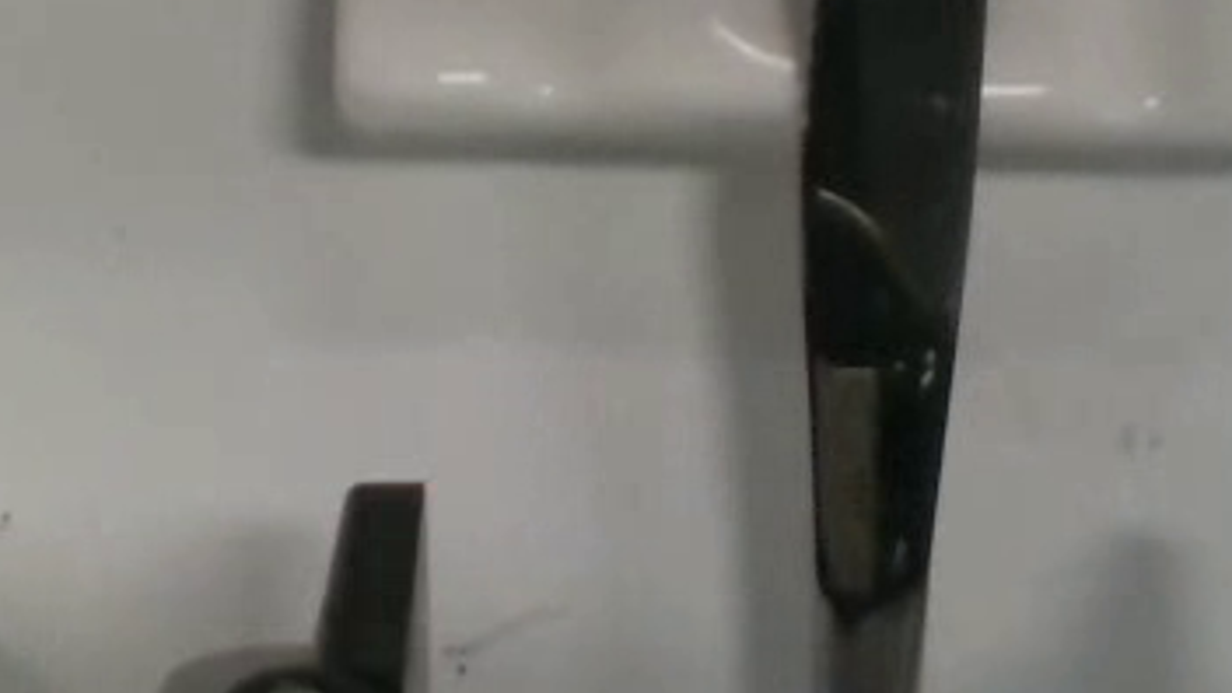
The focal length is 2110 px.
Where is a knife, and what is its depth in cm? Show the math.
Location: (894, 82)
Endpoints: (807, 126), (974, 138)
Apparent size = sqrt((974 - 807)^2 + (138 - 126)^2) = 167 px
Actual size ≈ 1.6 cm
Depth = focal length * actual size / apparent size = 2110 * 1.6 / 167 = 20.2 cm
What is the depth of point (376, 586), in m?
0.154
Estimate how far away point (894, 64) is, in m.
0.201
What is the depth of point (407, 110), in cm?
20.3
